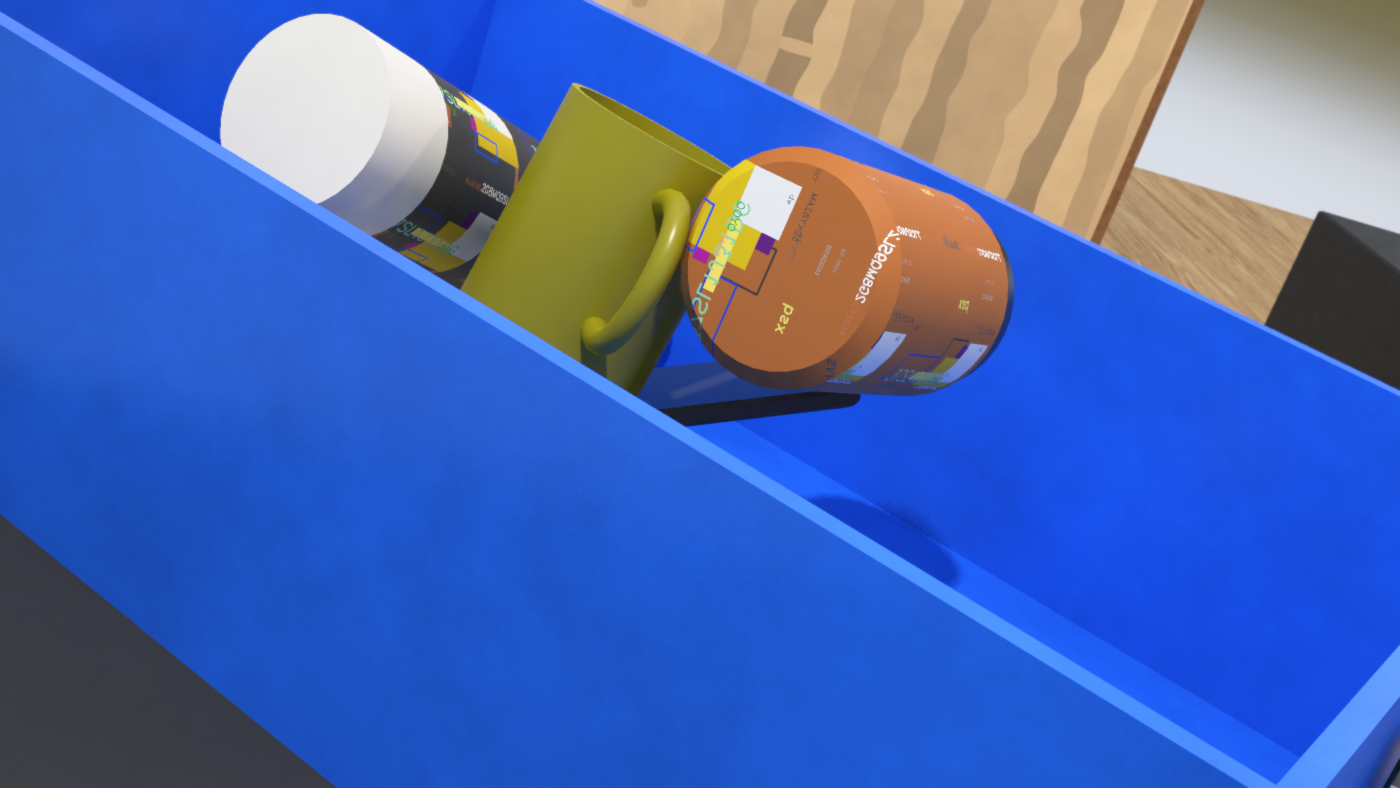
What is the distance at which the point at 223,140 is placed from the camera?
0.674 m

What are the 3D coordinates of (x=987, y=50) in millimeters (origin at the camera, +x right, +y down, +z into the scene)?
(205, -245, 1269)

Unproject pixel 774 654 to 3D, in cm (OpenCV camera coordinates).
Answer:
(2.0, 6.8, 46.8)

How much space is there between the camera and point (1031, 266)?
0.831m

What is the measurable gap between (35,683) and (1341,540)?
1.740ft

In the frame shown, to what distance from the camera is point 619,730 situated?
19.75 inches

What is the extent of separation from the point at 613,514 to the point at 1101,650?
1.339 feet

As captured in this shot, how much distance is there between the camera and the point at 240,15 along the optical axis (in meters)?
0.841

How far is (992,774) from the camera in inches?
17.21

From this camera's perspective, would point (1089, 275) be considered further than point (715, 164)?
Yes

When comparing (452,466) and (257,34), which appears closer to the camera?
(452,466)

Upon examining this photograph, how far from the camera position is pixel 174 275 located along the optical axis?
0.577 m

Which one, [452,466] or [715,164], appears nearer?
[452,466]

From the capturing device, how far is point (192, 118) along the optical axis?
847 millimetres

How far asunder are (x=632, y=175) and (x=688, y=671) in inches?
8.99

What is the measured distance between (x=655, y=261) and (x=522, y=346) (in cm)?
13.4

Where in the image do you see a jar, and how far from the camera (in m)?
(842, 278), 0.602 m

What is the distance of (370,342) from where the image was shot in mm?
533
